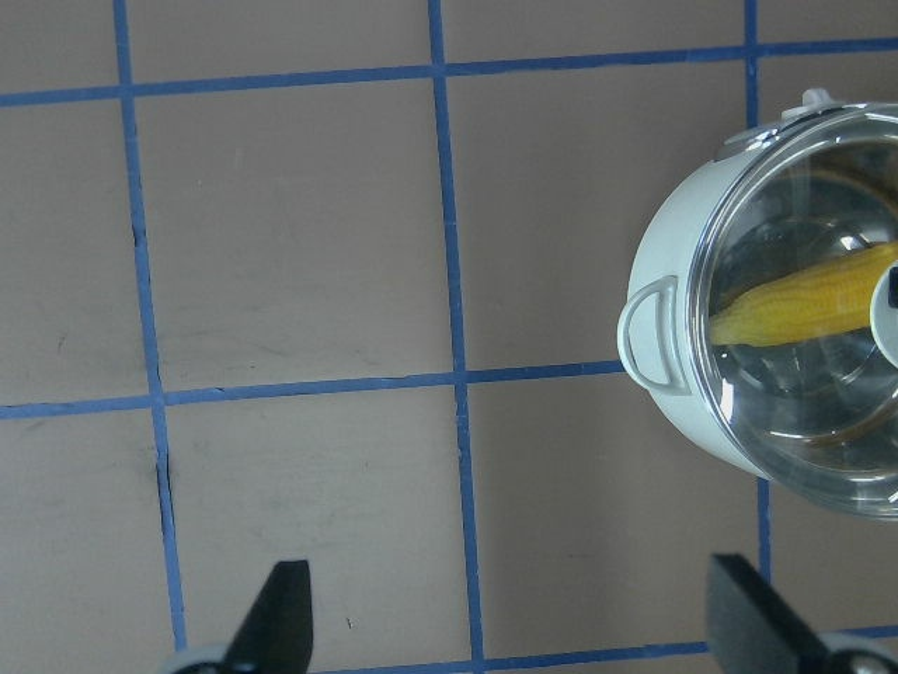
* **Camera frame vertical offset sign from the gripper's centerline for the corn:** up
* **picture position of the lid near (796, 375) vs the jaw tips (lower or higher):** higher
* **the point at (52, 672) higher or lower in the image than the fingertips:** lower
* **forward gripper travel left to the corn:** 26.5 cm
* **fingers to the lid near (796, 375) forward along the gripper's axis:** 30.9 cm
